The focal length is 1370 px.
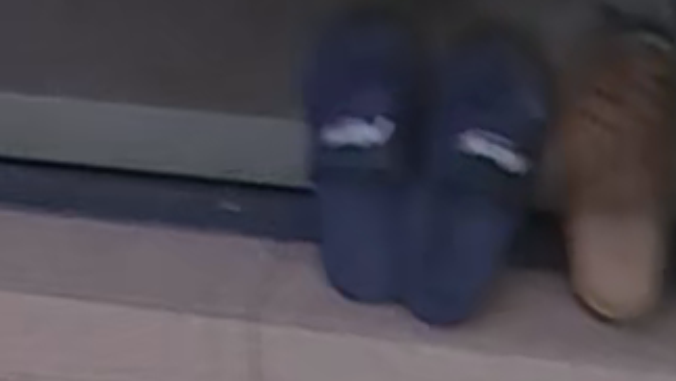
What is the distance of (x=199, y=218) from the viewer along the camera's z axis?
1461mm

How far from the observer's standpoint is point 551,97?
1240mm

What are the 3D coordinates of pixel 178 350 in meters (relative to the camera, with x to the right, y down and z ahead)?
(-0.160, 0.161, 1.384)

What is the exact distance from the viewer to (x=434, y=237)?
1295 millimetres

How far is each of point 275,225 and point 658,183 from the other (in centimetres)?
41.0

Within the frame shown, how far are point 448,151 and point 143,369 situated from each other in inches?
16.03

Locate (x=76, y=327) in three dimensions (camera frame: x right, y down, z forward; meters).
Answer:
(-0.263, 0.138, 1.389)

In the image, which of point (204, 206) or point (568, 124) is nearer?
point (568, 124)

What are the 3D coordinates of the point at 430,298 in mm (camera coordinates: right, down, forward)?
(89, 104, 1327)

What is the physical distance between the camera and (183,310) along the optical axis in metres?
1.362

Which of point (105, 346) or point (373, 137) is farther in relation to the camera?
point (105, 346)

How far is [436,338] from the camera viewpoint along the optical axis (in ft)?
4.369

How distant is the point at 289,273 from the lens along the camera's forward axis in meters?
1.367

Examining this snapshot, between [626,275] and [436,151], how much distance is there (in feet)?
0.716

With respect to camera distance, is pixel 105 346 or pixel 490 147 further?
pixel 105 346

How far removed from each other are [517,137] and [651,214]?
15.2cm

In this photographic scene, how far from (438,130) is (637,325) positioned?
0.270 meters

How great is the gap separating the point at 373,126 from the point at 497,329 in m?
0.237

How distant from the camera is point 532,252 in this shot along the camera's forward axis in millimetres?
1442

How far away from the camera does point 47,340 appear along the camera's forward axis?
1.408 metres

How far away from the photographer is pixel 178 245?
1455 millimetres
